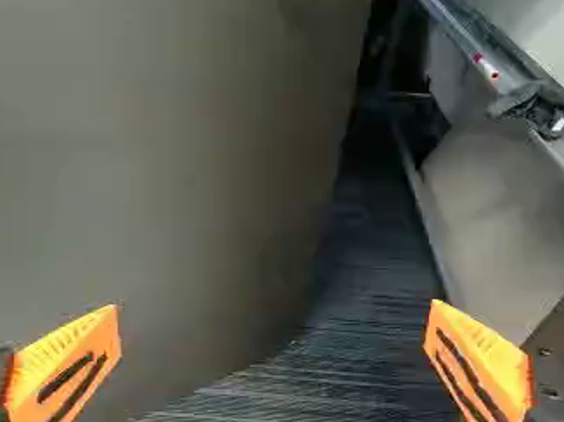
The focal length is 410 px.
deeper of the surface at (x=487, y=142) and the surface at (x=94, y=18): the surface at (x=487, y=142)
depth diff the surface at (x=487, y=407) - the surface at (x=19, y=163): -35.0 cm
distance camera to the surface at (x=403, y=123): 218.4 cm
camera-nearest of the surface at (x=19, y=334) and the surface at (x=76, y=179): the surface at (x=76, y=179)
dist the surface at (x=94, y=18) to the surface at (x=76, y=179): 20.5 cm
